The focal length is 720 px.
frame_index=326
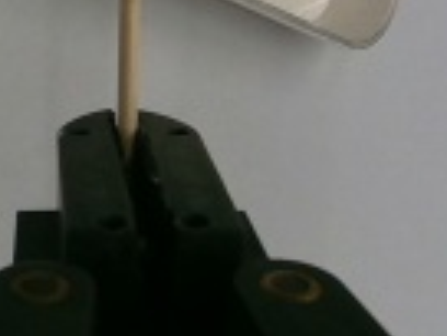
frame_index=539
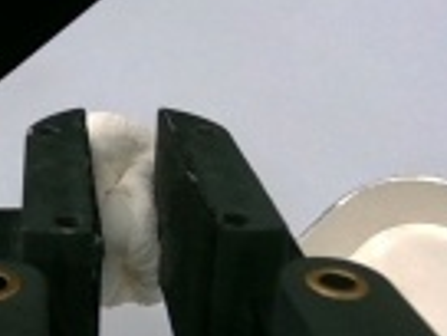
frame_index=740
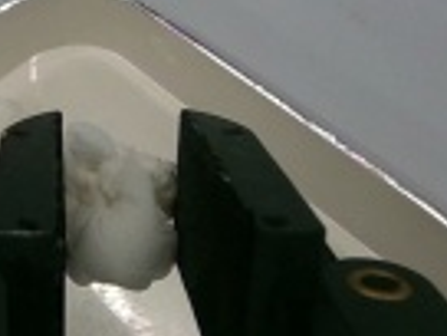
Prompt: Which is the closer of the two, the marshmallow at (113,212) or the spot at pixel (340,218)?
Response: the marshmallow at (113,212)

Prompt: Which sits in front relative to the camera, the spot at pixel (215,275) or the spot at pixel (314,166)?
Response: the spot at pixel (215,275)

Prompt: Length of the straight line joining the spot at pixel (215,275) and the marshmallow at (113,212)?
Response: 1.5 centimeters

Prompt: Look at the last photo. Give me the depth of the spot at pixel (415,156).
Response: 18.6 centimeters

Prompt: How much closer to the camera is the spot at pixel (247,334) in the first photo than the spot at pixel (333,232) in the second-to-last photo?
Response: 20.6 centimeters

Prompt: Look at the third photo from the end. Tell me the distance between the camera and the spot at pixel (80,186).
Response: 8.3 centimeters

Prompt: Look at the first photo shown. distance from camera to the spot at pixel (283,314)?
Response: 6.9 centimeters

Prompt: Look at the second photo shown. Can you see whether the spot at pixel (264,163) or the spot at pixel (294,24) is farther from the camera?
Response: the spot at pixel (294,24)

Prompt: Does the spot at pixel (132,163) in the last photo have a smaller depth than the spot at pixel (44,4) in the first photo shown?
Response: yes

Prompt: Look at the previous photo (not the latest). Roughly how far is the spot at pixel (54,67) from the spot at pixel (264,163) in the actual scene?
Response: 22.8 centimeters

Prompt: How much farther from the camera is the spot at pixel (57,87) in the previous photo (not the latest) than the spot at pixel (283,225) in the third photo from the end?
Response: 26.4 centimeters

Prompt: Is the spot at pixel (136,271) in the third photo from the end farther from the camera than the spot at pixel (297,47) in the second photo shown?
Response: no

